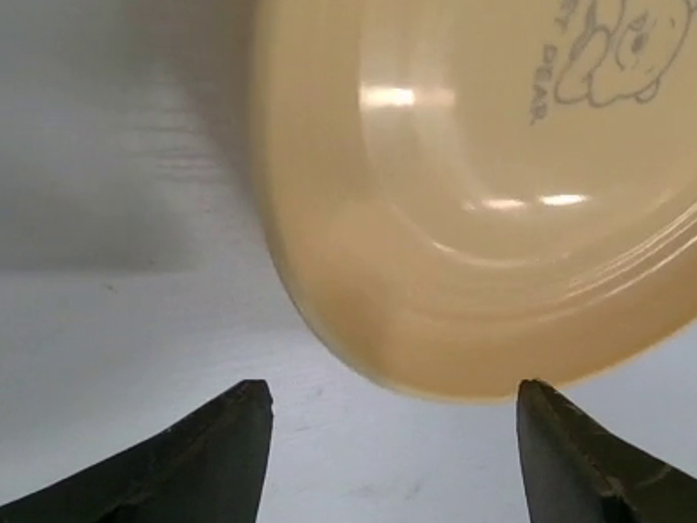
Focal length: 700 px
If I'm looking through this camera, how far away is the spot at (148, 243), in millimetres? Approx. 154 millimetres
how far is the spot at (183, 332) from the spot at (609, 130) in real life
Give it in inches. Approx. 4.7 inches
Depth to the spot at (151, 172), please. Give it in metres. Approx. 0.145 metres
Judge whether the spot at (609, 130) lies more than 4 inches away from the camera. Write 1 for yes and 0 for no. 1
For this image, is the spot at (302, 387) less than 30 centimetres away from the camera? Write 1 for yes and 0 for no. 1
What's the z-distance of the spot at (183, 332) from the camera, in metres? Approx. 0.172 metres
